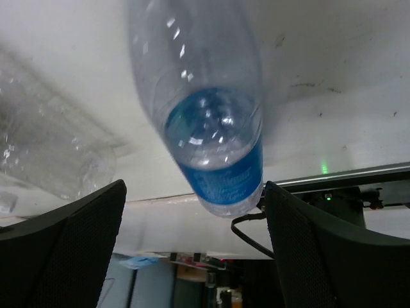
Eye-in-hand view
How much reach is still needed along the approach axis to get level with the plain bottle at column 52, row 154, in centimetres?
9.3 cm
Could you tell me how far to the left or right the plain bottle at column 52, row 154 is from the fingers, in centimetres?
16.3 cm left
